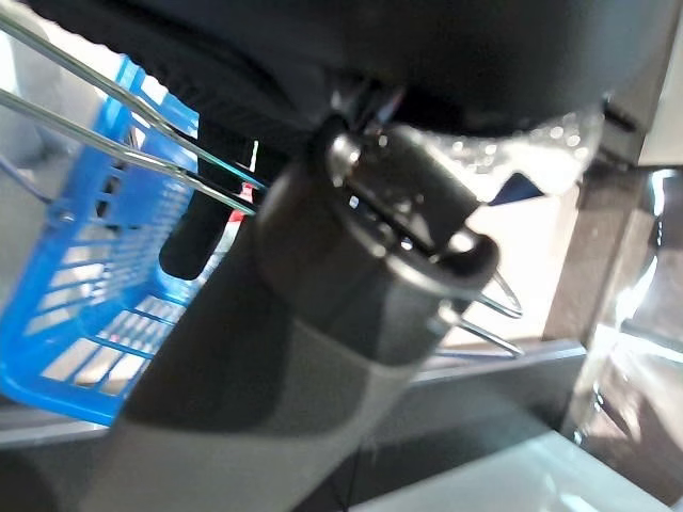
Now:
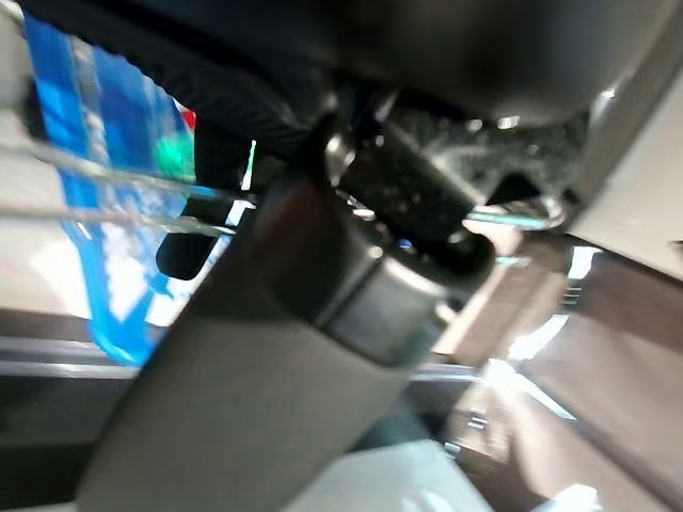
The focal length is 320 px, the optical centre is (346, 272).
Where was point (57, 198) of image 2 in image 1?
hidden
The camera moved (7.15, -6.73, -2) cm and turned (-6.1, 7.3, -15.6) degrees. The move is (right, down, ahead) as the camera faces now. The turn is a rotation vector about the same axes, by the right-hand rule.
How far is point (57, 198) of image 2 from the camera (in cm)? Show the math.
In image 1: hidden, so can't triangulate
Depth: about 44.8 cm
